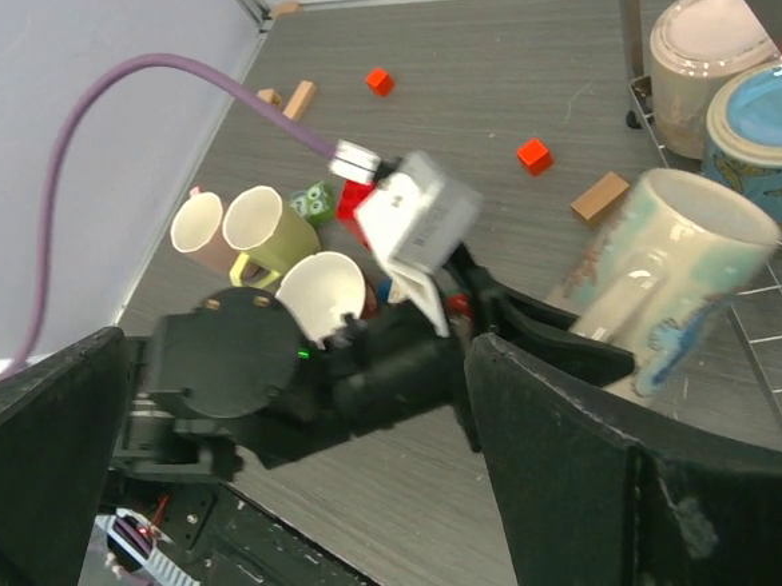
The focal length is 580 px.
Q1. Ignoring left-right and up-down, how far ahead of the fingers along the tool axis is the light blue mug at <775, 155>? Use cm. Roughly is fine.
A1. 21 centimeters in the pointing direction.

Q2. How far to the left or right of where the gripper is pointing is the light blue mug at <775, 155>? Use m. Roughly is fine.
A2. My estimate is 0.30 meters to the right.

